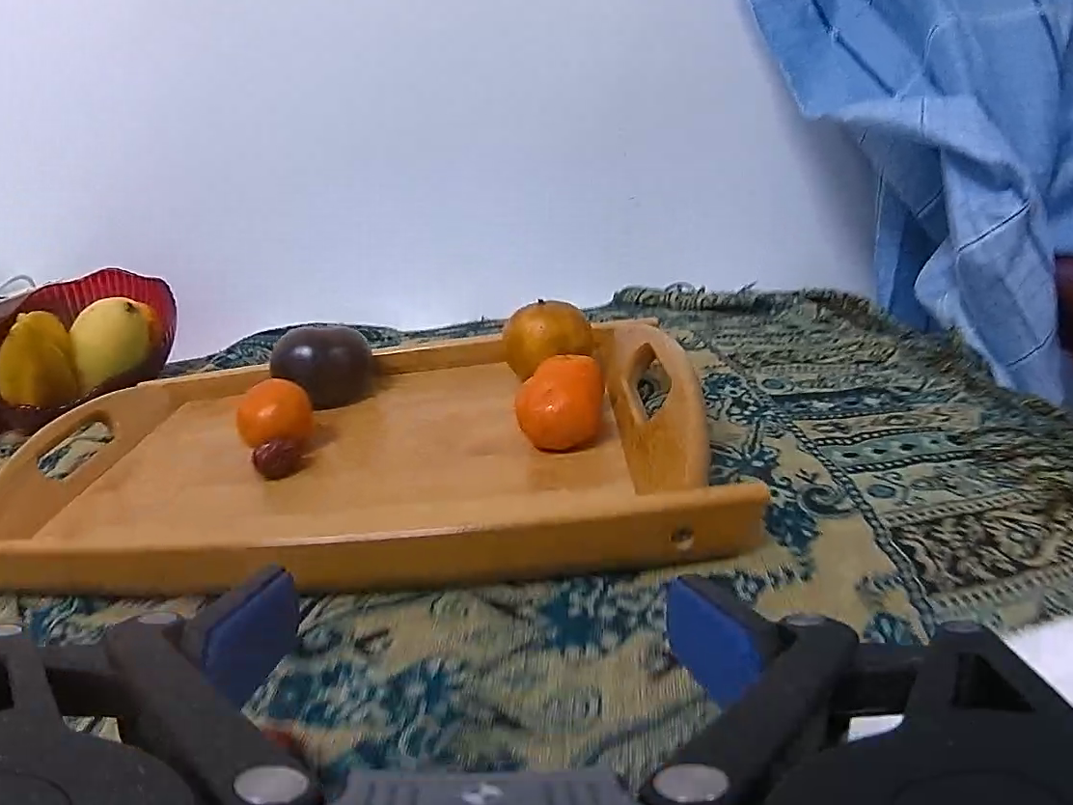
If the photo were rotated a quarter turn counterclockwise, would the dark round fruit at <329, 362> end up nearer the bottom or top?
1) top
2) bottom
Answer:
2
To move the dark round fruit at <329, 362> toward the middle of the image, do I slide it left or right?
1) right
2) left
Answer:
1
